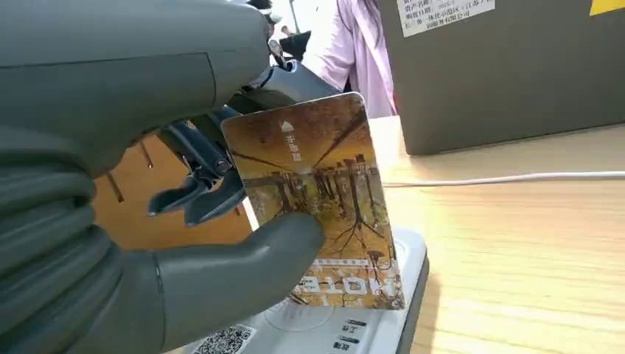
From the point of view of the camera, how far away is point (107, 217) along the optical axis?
0.173m

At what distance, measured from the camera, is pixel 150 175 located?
0.192 meters

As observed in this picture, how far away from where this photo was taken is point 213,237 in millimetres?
232

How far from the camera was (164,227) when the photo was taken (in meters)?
0.200

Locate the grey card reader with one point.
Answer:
(346, 329)

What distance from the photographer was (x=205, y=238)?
0.227 metres

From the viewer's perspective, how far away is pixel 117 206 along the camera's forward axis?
0.177 meters
